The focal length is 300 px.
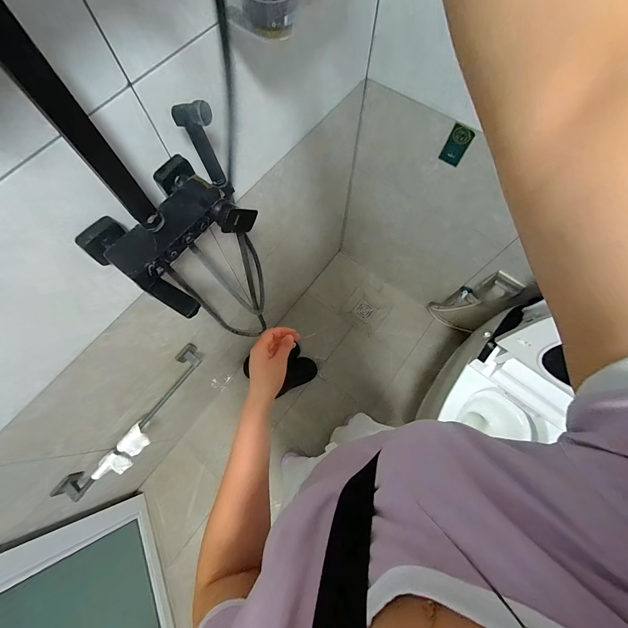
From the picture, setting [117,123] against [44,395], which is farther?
[44,395]

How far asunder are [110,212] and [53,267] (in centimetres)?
11.2

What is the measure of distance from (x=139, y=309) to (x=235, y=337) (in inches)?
19.09

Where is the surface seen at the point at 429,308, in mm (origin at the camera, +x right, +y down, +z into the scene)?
(581, -30, 1524)

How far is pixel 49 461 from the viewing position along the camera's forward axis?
71.4 centimetres

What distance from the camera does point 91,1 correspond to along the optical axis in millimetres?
296

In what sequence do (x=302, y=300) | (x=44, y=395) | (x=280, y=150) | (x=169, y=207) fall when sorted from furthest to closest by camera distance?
(x=302, y=300)
(x=280, y=150)
(x=44, y=395)
(x=169, y=207)

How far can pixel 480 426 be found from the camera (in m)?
1.237

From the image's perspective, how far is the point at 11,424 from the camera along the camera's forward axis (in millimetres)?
551

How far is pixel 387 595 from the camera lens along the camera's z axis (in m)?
0.176

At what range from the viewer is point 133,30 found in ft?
1.112

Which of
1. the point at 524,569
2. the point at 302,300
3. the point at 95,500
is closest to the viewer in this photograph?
the point at 524,569

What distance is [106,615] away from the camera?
935mm

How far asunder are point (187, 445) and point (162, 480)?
0.163 meters

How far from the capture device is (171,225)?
0.452 metres

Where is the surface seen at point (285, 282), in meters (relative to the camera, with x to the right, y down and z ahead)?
(-0.131, -0.147, 1.376)

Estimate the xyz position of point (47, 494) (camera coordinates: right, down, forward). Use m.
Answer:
(-0.693, 0.468, 0.778)

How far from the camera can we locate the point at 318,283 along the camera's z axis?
161.1 centimetres

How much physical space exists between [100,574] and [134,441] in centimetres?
54.6

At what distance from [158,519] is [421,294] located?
1.555 m

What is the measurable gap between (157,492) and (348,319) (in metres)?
1.171

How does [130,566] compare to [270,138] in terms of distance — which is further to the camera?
[130,566]

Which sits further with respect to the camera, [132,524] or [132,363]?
[132,524]
